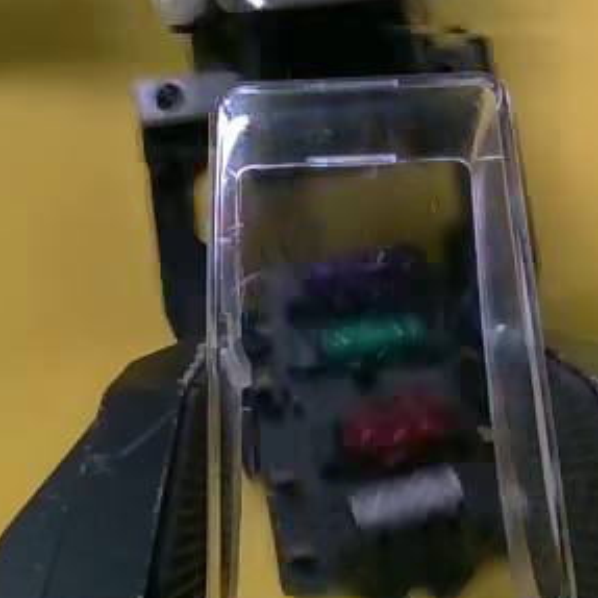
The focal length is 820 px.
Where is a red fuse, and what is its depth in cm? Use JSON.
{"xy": [403, 426], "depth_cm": 10.0}
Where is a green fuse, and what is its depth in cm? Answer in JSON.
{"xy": [380, 336], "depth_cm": 10.3}
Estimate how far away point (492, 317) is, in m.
0.100
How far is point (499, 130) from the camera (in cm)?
10.5
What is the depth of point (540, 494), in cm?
8.7
